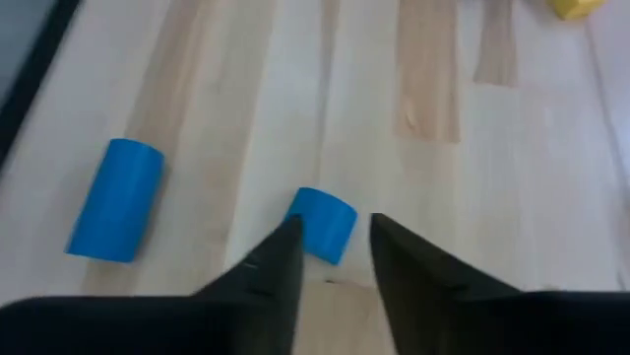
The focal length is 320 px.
Query: For alignment with the long blue block seen at [116, 200], is a rightward move of the end effector required?
Result: no
Query: How far to the left or right of where the gripper is pointing is the short blue block seen at [323, 226] in inches?
Result: 0.2 left
Query: How much approach distance remains between the fingertips and the short blue block seen at [323, 226] in inches? Number only.
Result: 2.0
